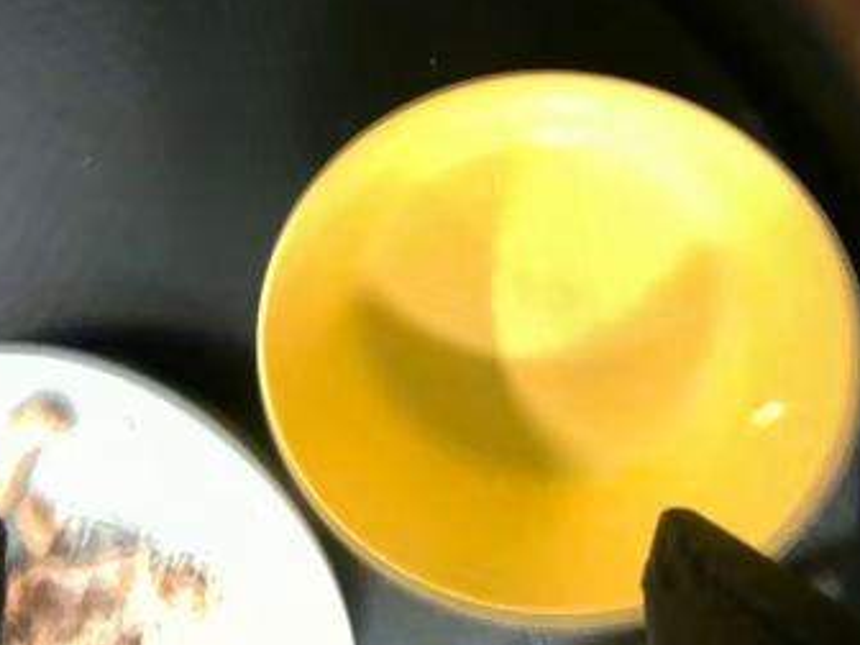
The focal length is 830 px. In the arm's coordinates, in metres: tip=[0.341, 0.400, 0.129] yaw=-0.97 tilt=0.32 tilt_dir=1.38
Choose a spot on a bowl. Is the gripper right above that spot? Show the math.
Bowl: at (564, 331)
Where the gripper would land: (433, 278)
Offset right in the picture ≈ 0.034 m
Offset up in the picture ≈ -0.012 m
Picture right, in the arm's axes = (cos(yaw), sin(yaw)) = (cos(-0.97), sin(-0.97)) = (0.565, -0.825)
Picture up, in the arm's axes = (-sin(yaw), cos(yaw)) = (0.825, 0.565)
Move = offset right × picture right + offset up × picture up = 0.034 × (0.565, -0.825) + (-0.012) × (0.825, 0.565) = (0.009, -0.035) m
Goal = tip + move = (0.341, 0.400) + (0.009, -0.035) = (0.350, 0.365) m
Length of the move = √(0.009² + (-0.035)²) = 0.036 m
Lined up (within 0.02 m)? 0.036 ≥ 0.02, so no
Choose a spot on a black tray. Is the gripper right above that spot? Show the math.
Black tray: at (62, 62)
Where the gripper would land: (433, 278)
Offset right in the picture ≈ -0.107 m
Offset up in the picture ≈ 0.055 m
Picture right, in the arm's axes = (cos(yaw), sin(yaw)) = (cos(-0.97), sin(-0.97)) = (0.565, -0.825)
Picture up, in the arm's axes = (-sin(yaw), cos(yaw)) = (0.825, 0.565)
Move = offset right × picture right + offset up × picture up = -0.107 × (0.565, -0.825) + 0.055 × (0.825, 0.565) = (-0.015, 0.119) m
Goal = tip + move = (0.341, 0.400) + (-0.015, 0.119) = (0.326, 0.519) m
Length of the move = √((-0.015)² + 0.119²) = 0.120 m
Lined up (within 0.02 m)? 0.120 ≥ 0.02, so no
